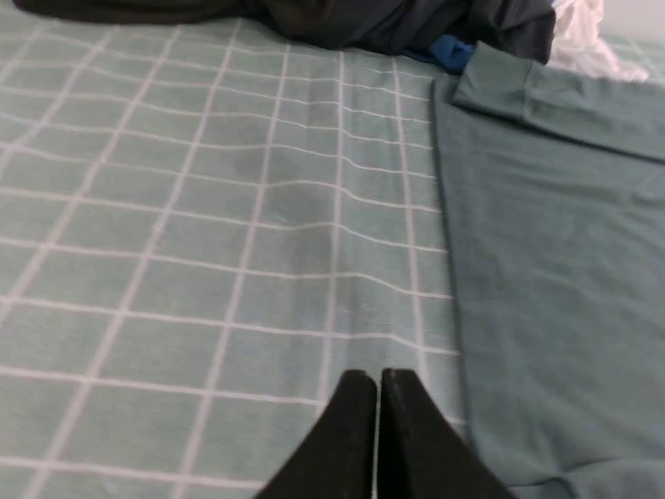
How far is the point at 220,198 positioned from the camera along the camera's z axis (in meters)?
0.37

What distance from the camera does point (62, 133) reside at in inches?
15.65

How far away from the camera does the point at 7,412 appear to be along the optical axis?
0.790ft

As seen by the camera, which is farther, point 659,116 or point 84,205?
point 659,116

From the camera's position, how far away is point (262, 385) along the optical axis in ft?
0.88

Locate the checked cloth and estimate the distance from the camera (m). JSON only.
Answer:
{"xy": [130, 243], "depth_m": 0.326}

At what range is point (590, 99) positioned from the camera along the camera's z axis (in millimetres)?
555

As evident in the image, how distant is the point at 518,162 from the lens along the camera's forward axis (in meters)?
0.45

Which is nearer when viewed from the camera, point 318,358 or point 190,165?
point 318,358

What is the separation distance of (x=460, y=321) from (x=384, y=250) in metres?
0.06

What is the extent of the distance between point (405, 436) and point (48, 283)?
0.25 meters

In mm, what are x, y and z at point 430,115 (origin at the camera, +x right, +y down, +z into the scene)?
(78, -106, 493)

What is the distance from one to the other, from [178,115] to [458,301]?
235 millimetres

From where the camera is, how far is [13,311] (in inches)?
11.06

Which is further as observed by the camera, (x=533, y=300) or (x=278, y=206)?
(x=278, y=206)

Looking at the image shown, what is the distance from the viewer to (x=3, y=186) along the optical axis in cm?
34.8

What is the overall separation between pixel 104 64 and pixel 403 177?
241 mm

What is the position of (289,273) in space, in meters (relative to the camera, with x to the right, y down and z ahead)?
(-0.022, 0.012, 0.326)
